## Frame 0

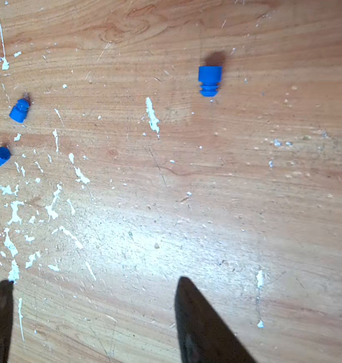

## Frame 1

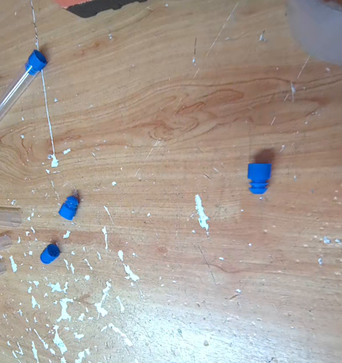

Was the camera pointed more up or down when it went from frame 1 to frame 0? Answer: down
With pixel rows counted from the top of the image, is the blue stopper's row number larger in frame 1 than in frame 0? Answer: yes
